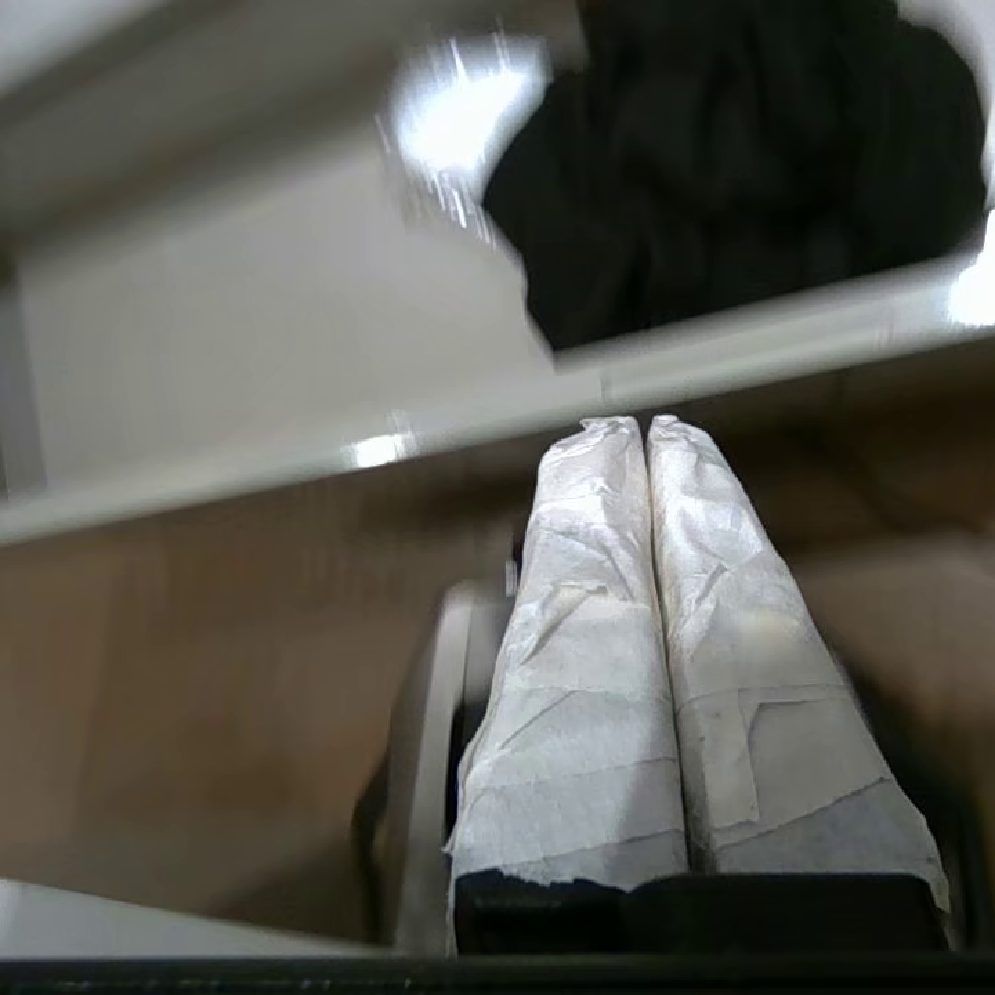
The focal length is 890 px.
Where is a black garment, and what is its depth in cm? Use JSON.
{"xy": [742, 167], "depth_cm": 43.4}
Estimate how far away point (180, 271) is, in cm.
79.1
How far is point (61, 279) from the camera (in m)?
0.857
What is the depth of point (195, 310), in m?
0.785
